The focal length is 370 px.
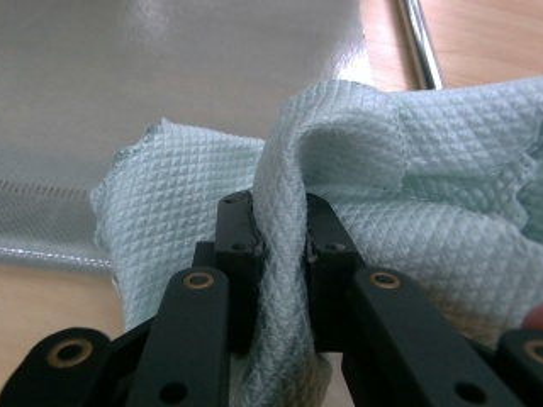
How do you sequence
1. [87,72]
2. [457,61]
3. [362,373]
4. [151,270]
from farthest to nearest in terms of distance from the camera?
[457,61] > [87,72] > [151,270] > [362,373]

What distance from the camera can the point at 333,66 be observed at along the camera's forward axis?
7.10 inches

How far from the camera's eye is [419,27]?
0.21 m

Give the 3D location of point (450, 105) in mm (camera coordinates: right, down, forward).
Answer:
(52, -28, 111)

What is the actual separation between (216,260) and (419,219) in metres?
0.06

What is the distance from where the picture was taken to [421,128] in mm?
108

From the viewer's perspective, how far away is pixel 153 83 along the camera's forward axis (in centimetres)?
15.5

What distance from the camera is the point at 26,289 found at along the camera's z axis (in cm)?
10.4

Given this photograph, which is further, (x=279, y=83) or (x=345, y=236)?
(x=279, y=83)

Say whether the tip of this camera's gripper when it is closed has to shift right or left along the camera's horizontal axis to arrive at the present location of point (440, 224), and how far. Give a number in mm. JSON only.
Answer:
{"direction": "right", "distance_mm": 45}

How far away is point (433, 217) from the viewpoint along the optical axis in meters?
0.10

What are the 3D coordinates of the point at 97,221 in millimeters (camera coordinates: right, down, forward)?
(-49, 5, 100)

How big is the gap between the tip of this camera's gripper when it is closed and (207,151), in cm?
3.1

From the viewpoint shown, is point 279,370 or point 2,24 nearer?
point 279,370

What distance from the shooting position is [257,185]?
93mm

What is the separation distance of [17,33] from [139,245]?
135mm

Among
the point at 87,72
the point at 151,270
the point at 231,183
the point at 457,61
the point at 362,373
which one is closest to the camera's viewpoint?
the point at 362,373

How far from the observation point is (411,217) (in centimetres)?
10.4

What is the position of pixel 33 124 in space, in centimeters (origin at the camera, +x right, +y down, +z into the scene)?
(-9.2, -3.1, 13.5)

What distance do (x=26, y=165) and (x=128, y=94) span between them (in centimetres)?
5.0

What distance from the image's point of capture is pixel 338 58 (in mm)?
184

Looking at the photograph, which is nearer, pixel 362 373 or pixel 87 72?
pixel 362 373

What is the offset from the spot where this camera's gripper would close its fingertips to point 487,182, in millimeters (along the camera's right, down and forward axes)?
(64, -13, 1)

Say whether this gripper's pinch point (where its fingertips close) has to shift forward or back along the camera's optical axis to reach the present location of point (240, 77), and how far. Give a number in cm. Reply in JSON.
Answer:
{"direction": "forward", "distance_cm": 5.3}

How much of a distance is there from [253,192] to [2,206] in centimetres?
8.8

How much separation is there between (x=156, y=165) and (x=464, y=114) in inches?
3.63
